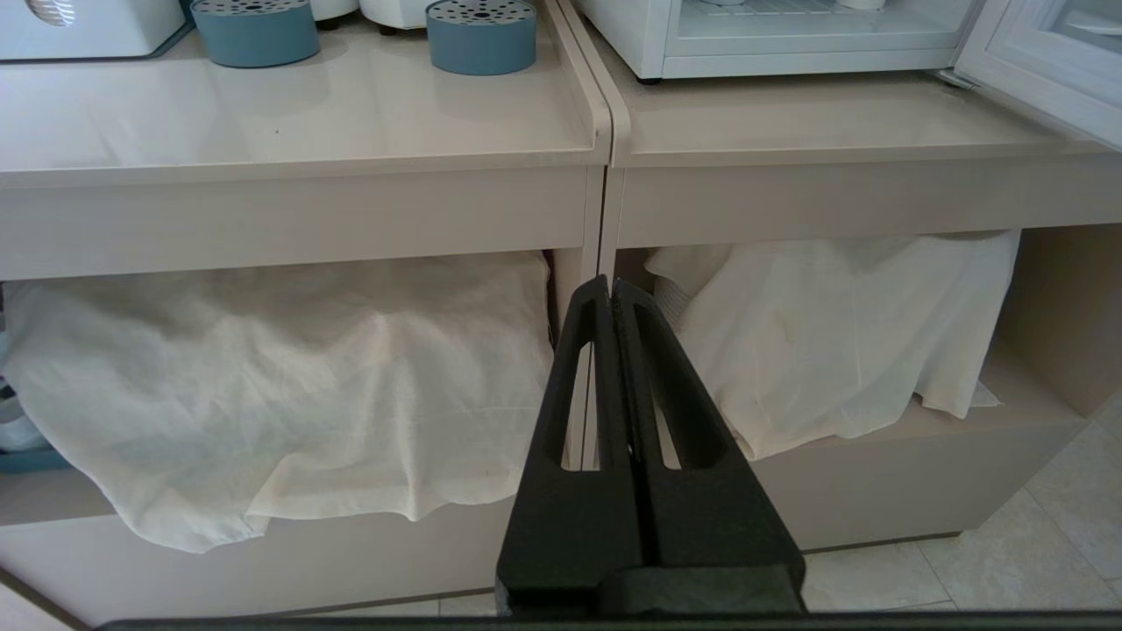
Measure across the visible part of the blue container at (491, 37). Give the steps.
True span ≈ 11.2 cm
Endpoints: (428, 37), (535, 37)
Apparent span = 535 - 428 = 107 px
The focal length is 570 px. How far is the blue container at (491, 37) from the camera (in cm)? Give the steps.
Distance from the camera = focal length × true span / apparent span = 570 × 11.2 / 107 = 59.7 cm
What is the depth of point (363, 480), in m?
0.774
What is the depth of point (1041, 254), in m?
0.959
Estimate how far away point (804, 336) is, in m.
0.799
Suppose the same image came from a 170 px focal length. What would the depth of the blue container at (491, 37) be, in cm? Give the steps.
Distance from the camera = focal length × true span / apparent span = 170 × 11.2 / 107 = 17.8 cm
